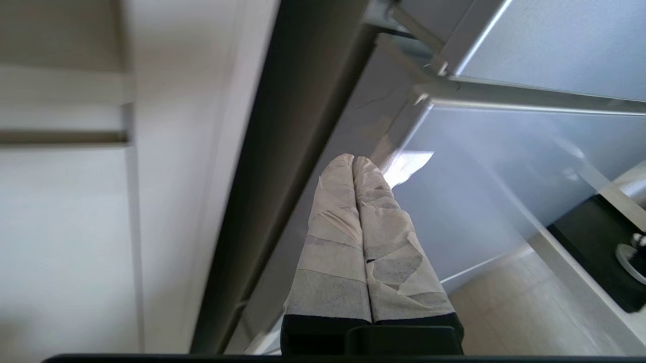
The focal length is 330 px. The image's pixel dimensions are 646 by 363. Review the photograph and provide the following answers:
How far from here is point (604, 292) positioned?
0.621 metres

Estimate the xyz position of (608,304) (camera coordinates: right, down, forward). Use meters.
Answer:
(0.530, 0.219, 0.606)

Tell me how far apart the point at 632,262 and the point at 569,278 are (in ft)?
0.575

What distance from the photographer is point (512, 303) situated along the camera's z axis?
5.526 ft

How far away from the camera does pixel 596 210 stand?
832 millimetres

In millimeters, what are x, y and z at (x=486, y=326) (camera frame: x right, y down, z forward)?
(766, 658, 1536)

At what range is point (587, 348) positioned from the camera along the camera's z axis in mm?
1632

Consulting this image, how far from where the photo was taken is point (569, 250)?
0.681m

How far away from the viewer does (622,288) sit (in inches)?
25.56

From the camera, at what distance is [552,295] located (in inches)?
71.17

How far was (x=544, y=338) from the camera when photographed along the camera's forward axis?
5.236 feet

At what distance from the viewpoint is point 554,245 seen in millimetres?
651

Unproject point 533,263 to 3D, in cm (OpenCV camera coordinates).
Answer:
(123.6, 45.1, 192.1)
